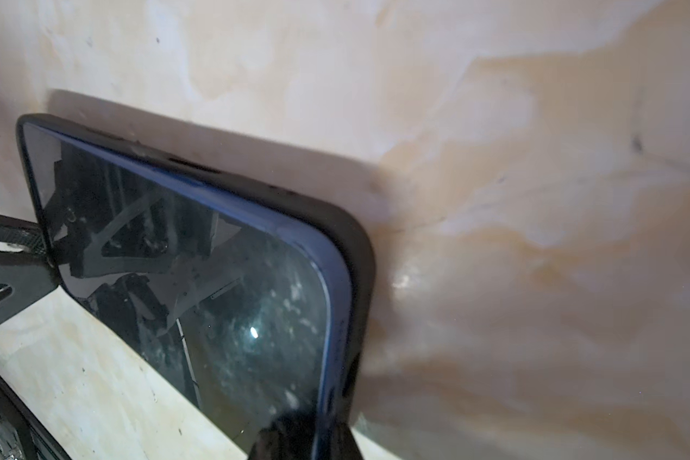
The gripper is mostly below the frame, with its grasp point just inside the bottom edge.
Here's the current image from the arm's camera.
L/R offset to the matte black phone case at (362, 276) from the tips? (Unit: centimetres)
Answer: right 1.4 centimetres
